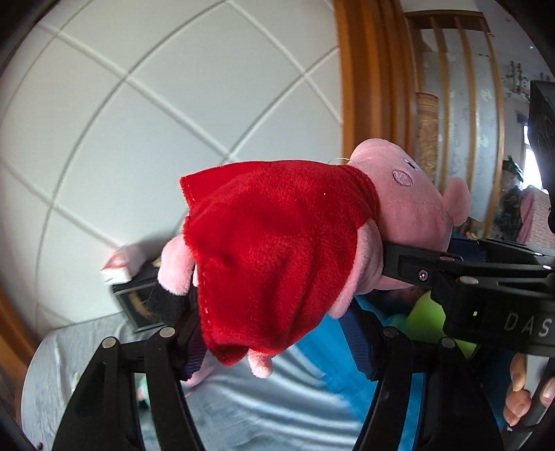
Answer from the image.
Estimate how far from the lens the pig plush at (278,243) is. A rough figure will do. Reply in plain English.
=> Estimated at 7 cm.
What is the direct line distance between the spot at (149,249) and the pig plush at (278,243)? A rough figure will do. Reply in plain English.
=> Just about 64 cm.
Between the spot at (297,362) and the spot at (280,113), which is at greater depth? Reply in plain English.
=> The spot at (280,113).
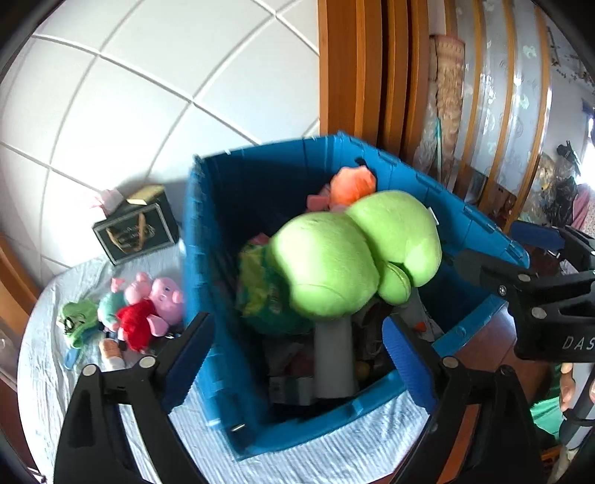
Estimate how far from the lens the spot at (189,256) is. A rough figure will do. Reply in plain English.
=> Estimated at 24 cm.
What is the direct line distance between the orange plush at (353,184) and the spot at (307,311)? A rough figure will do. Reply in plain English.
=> Just about 32 cm.
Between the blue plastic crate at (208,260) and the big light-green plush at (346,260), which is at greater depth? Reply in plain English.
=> The blue plastic crate.
